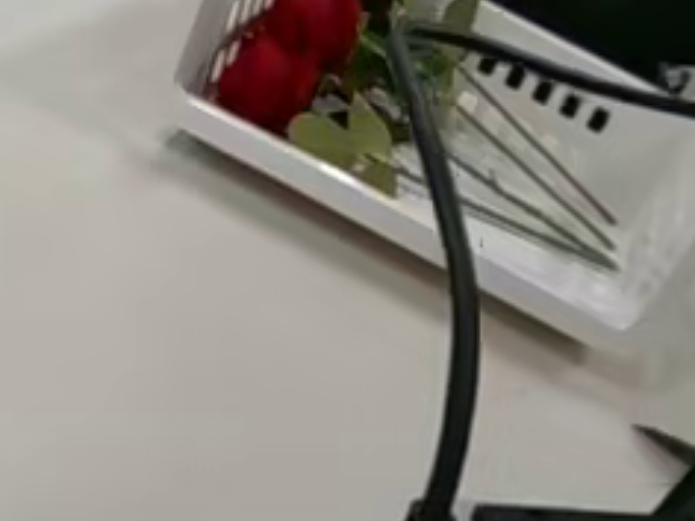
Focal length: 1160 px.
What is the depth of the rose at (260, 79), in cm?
76.9
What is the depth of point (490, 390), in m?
0.672
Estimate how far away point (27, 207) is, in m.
0.632
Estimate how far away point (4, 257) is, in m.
0.589
